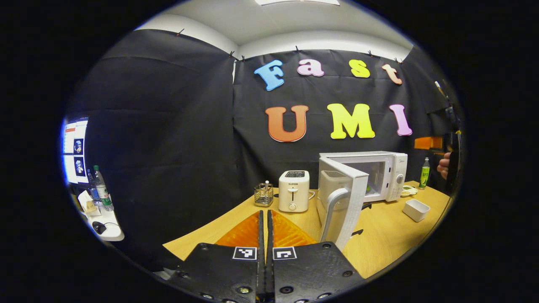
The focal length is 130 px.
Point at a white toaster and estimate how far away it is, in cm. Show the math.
Position in the image: (294, 178)
Edges: (279, 190), (309, 191)
Span in the image = sqrt((309 - 279)^2 + (191 - 190)^2) = 30 px
Real span ≈ 10.9 cm
Depth = focal length * real span / span in the image = 130 * 10.9 / 30 = 47.2 cm
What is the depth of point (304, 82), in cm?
86.8
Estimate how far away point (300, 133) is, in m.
0.887
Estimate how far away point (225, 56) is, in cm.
83.3
